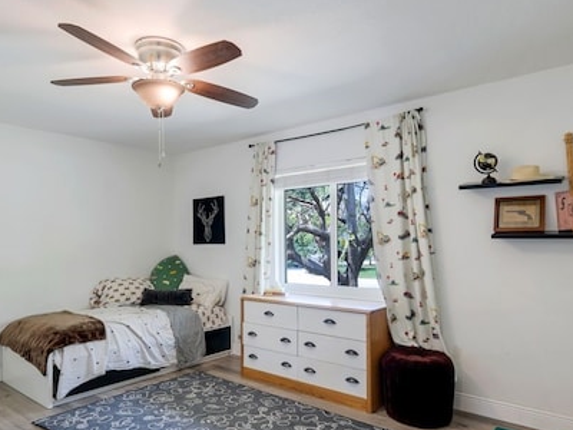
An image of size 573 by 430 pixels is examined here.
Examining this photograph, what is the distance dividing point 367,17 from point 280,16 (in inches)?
17.8

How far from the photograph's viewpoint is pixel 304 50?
2533mm

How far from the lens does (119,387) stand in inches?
138

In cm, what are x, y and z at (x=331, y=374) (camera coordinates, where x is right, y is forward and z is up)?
(37, 328, -132)

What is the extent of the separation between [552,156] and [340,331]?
1956 mm

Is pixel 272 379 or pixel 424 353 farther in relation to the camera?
pixel 272 379

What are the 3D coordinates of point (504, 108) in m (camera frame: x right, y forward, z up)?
(1.57, 3.04, 0.76)

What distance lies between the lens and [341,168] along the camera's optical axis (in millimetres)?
3886

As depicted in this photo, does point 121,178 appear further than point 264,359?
Yes

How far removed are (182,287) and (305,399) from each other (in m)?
2.23

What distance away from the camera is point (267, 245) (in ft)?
13.9

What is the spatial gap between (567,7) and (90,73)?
279cm

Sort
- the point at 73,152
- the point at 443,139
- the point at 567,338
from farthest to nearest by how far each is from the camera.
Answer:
the point at 73,152 > the point at 443,139 > the point at 567,338

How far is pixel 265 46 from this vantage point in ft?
8.11

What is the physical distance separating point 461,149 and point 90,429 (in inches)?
134

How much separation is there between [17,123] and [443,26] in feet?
12.5

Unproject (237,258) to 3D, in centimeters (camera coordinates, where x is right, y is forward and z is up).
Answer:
(-57, 462, -51)

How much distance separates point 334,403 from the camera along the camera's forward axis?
321 centimetres

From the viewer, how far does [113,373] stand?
11.3 feet

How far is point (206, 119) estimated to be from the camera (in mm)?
3850

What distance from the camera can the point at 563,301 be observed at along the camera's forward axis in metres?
2.75

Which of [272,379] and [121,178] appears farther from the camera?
[121,178]

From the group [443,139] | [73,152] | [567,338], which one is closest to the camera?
[567,338]
